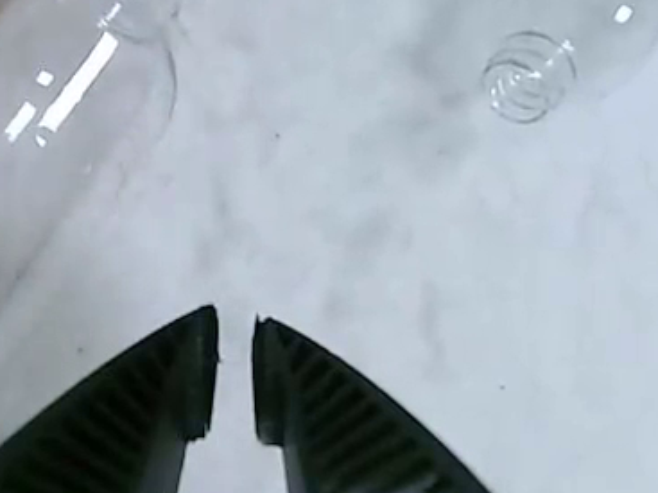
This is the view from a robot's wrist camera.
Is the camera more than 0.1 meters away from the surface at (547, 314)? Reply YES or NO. YES
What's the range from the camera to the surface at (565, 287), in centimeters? about 21 centimeters
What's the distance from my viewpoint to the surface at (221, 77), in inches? about 8 inches
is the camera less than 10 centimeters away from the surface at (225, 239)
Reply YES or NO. NO
